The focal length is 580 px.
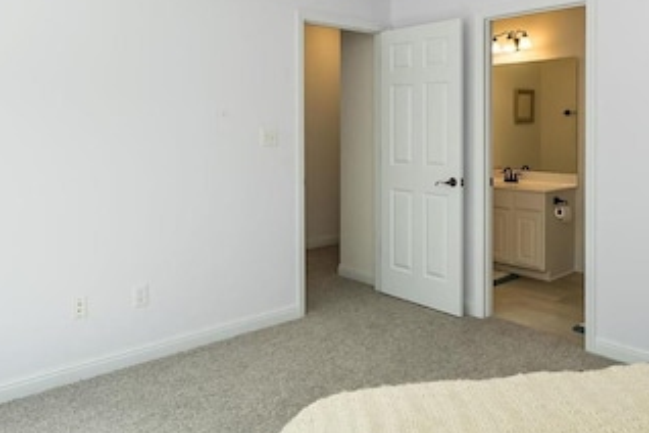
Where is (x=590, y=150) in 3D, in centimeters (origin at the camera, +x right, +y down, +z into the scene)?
(153, -38, 319)

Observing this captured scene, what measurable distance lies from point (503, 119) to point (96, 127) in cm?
375

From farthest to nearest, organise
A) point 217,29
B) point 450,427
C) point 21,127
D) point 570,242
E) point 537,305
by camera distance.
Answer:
point 570,242
point 537,305
point 217,29
point 21,127
point 450,427

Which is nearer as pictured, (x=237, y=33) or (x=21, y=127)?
(x=21, y=127)

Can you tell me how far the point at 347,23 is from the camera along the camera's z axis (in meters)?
4.07

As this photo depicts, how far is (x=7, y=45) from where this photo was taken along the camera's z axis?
2809 millimetres

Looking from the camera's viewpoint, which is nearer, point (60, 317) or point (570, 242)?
point (60, 317)

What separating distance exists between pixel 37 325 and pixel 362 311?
6.56 ft

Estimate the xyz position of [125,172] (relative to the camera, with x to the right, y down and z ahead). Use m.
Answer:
(-1.05, -0.25, 3.22)

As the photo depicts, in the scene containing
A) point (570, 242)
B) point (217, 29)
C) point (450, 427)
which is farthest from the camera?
point (570, 242)

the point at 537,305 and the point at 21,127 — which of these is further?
the point at 537,305

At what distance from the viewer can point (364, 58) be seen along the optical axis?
4710 millimetres

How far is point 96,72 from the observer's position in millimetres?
3070

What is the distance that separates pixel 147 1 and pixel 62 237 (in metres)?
1.33

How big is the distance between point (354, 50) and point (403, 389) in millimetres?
3774

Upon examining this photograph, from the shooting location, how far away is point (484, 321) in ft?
12.7

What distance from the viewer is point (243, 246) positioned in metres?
3.73

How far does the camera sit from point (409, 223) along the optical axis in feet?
14.0

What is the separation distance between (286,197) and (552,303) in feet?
6.96

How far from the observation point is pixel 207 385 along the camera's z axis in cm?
304

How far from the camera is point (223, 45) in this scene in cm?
349

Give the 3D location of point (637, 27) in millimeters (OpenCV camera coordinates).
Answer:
(1675, -1008, 2910)

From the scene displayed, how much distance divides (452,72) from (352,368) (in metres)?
2.01
